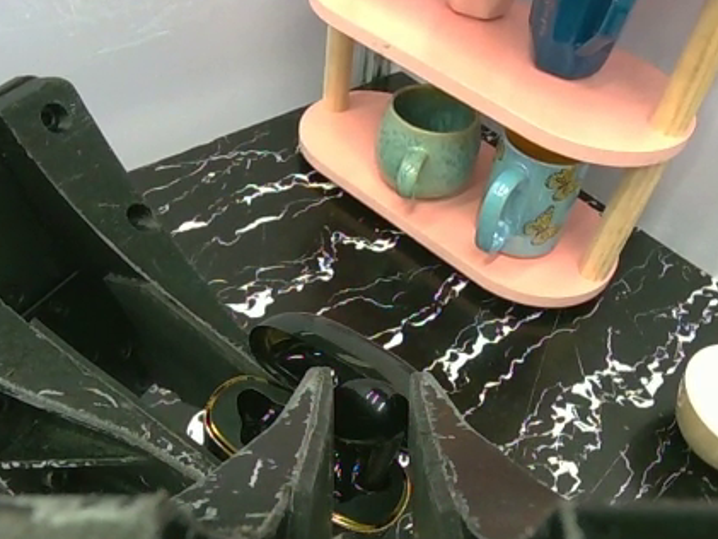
Find how much deeper the spot at pixel x=176, y=53 is than the spot at pixel x=214, y=437 in this image. Reply in plain English.
=> About 581 millimetres.
Report the depth value at the spot at pixel x=311, y=326. Reply in plain English.
=> About 164 millimetres.
Identify the one closer to the camera: the spot at pixel x=362, y=239 or the spot at pixel x=602, y=133. Reply in plain English.
=> The spot at pixel x=602, y=133 sits closer.
What's the camera's distance to the spot at pixel x=210, y=28? Reply in plain English.
=> Estimated at 748 millimetres.
The spot at pixel x=698, y=186 — depth? Reply in plain English.
=> Roughly 675 millimetres.
Between the spot at pixel x=214, y=437 and the spot at pixel x=602, y=133, what's the distance? Reply in plain English.
=> Just about 446 millimetres.
